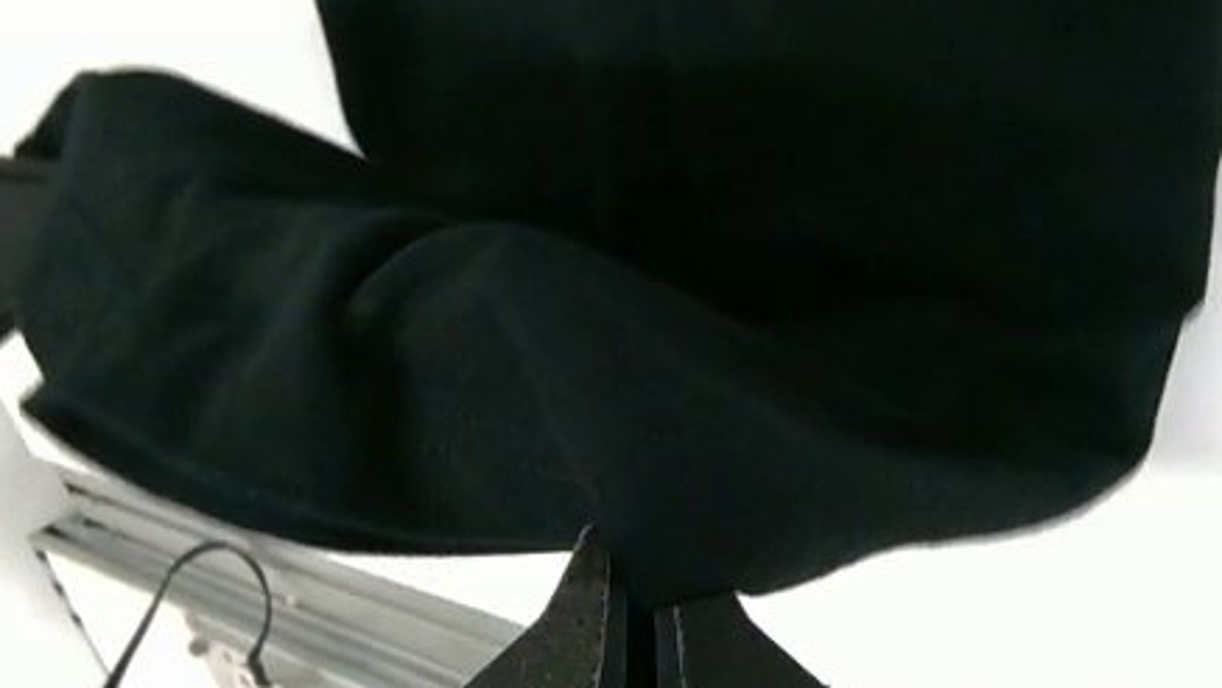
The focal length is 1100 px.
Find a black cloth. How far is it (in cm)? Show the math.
Location: (781, 37)
Edges: (26, 151), (1217, 151)
Size in the image = 1217 − 26 = 1191 px
Physical size ≈ 23.8 cm
Distance from the camera = focal length × physical size / size in the image = 1100 × 23.8 / 1191 = 22.0 cm
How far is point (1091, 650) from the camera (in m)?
0.27
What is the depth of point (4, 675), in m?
0.85
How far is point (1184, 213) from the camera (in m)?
0.20
